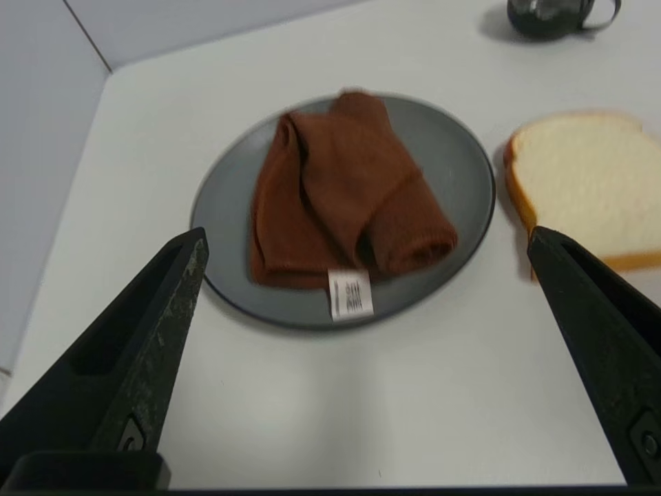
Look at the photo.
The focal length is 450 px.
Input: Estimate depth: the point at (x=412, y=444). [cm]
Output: It's roughly 24.4 centimetres from the lens.
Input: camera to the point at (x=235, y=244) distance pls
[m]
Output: It's 0.333 metres away.
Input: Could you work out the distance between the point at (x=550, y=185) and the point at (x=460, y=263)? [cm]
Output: I get 8.6 centimetres.
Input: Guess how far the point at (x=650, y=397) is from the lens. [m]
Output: Somewhere near 0.075 metres.
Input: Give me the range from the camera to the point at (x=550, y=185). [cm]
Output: Roughly 29.5 centimetres from the viewpoint.
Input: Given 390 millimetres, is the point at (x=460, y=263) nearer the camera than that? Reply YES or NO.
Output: YES.
